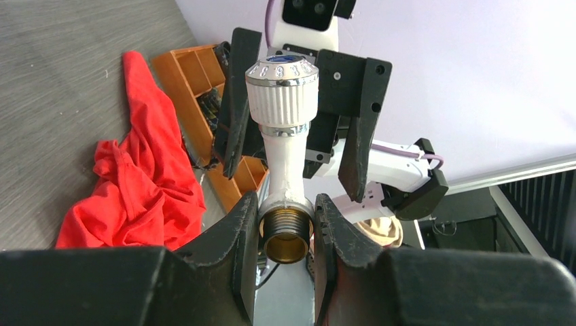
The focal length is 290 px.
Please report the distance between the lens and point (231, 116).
The camera is 191 mm from point (231, 116).
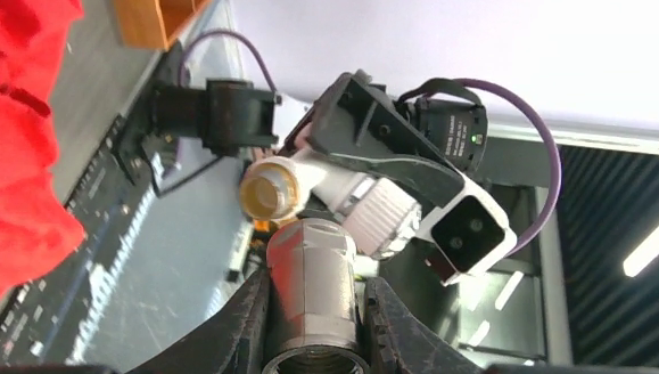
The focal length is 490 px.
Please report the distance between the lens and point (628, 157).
The camera is 3743 mm from point (628, 157).
